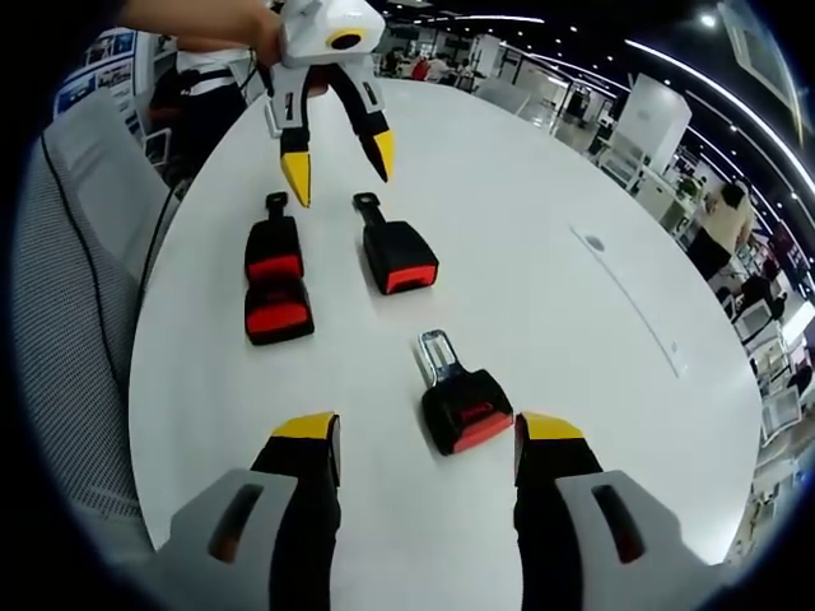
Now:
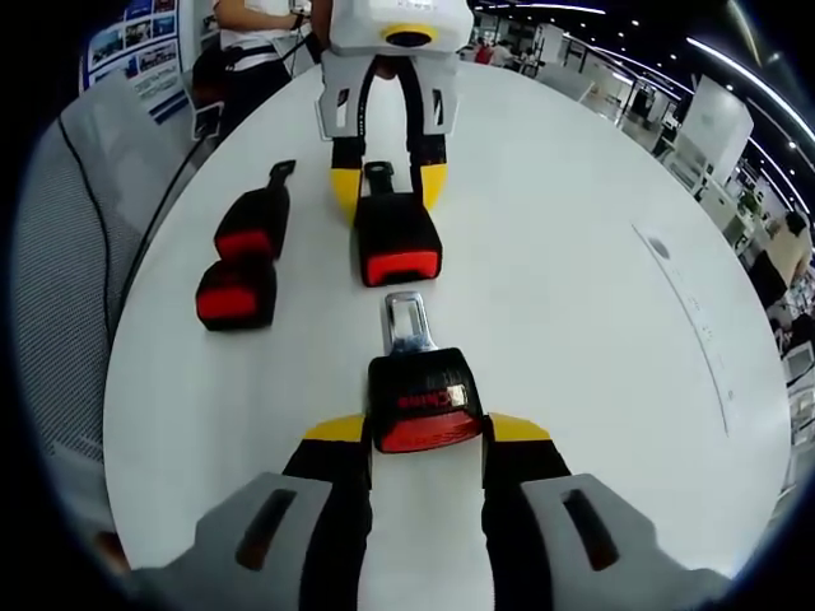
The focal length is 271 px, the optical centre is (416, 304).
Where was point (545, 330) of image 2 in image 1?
[513, 312]
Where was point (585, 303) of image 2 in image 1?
[538, 291]
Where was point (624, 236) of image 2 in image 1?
[564, 235]
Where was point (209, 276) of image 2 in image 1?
[254, 296]
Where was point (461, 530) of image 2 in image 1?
[492, 456]
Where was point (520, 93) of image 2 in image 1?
[463, 110]
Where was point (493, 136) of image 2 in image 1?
[448, 160]
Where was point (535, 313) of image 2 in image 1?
[504, 302]
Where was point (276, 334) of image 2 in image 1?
[321, 340]
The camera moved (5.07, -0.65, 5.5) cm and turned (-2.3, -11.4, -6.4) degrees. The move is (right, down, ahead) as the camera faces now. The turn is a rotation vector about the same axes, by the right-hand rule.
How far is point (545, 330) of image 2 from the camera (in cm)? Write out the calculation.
In image 1: (513, 312)
Lens distortion: too large to triangulate
Depth ≈ 17.0 cm
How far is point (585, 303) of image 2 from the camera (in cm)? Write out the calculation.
In image 1: (538, 291)
Lens distortion: too large to triangulate
Depth ≈ 18.8 cm
